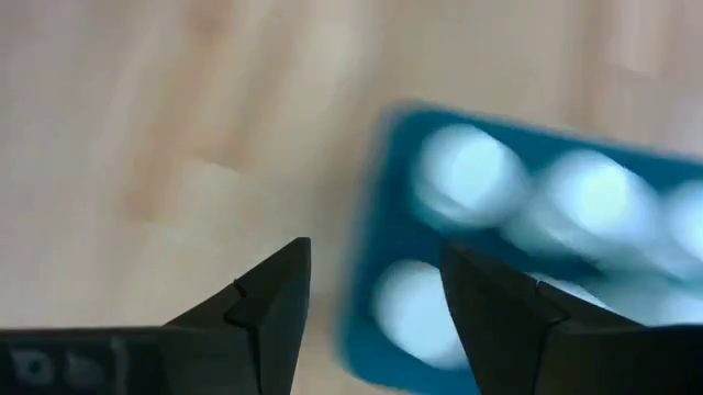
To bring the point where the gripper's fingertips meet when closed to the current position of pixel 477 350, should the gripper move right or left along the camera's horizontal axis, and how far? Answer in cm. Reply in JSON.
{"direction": "right", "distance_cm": 2.0}

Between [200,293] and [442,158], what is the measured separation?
164 millimetres

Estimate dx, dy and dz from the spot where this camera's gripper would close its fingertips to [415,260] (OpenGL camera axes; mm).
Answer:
(31, -21, -108)

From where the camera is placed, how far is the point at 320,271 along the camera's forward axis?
219mm

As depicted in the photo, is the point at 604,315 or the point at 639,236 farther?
the point at 639,236

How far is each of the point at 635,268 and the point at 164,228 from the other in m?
0.26

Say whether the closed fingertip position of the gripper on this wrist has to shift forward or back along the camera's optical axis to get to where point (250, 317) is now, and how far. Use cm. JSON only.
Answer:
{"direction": "back", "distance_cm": 4.8}

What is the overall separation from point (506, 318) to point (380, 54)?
0.712ft

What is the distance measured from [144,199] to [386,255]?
16.0 cm

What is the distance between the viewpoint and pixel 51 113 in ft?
0.80

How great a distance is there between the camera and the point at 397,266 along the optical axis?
216 mm

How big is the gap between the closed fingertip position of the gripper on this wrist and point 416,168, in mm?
67

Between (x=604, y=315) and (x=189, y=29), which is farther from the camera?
(x=189, y=29)

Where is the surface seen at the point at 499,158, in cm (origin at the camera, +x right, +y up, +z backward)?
(6.6, 1.6, -15.6)

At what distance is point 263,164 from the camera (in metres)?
0.23

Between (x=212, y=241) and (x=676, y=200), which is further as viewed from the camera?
(x=212, y=241)

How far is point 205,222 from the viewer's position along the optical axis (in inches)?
8.92

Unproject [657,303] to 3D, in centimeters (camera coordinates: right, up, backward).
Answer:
(13.1, -4.6, -15.0)

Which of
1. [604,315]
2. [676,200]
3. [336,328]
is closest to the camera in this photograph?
[604,315]

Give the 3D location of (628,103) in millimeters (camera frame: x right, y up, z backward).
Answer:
(188, 62, -236)

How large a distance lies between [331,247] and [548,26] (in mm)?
217

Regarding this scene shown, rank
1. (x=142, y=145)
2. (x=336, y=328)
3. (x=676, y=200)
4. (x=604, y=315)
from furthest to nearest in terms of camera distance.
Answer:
(x=142, y=145) → (x=336, y=328) → (x=676, y=200) → (x=604, y=315)

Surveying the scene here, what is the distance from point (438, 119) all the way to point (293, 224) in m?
0.11

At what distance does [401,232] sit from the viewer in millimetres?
221

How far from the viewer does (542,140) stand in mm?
166

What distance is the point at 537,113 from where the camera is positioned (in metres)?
0.24

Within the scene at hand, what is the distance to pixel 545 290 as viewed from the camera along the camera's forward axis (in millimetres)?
70
